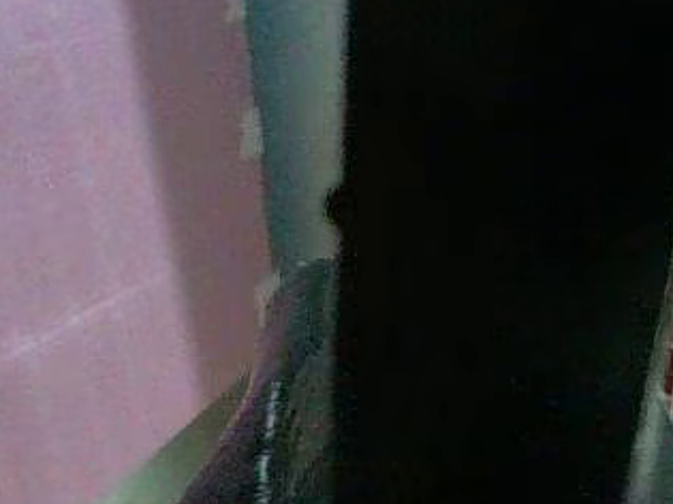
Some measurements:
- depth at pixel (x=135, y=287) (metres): 0.574
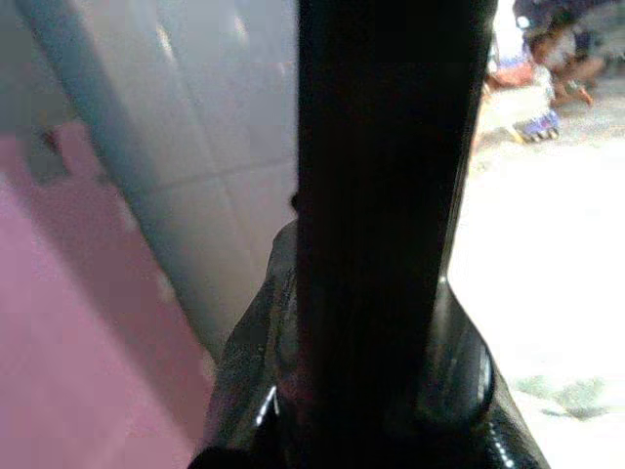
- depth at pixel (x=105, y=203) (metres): 0.460
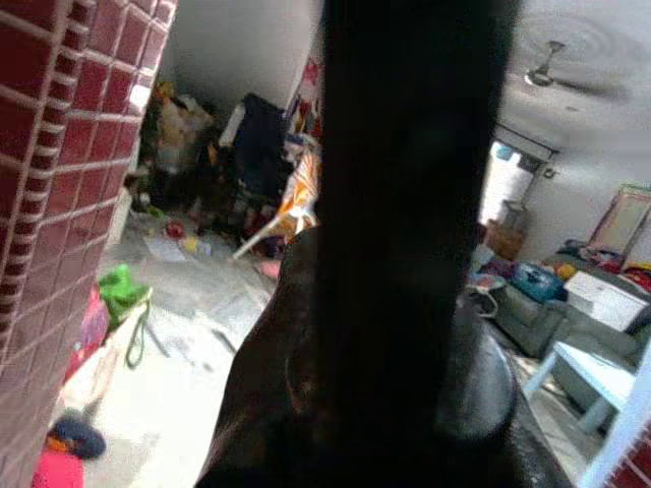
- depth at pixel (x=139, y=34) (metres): 0.361
